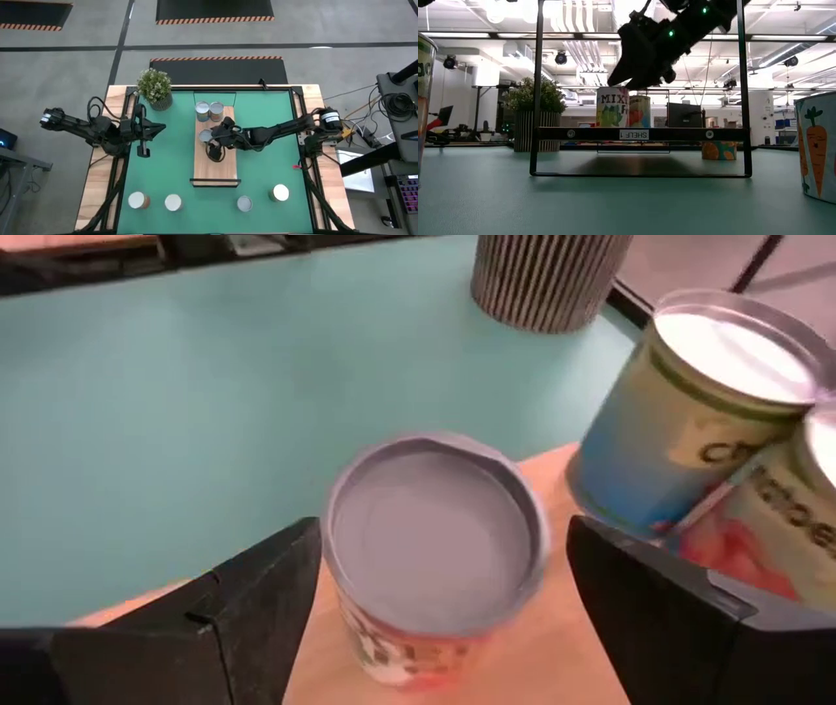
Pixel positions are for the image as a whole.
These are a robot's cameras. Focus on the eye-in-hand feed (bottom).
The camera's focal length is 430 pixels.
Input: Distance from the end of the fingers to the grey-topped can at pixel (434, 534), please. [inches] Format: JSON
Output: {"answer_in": 0.3}
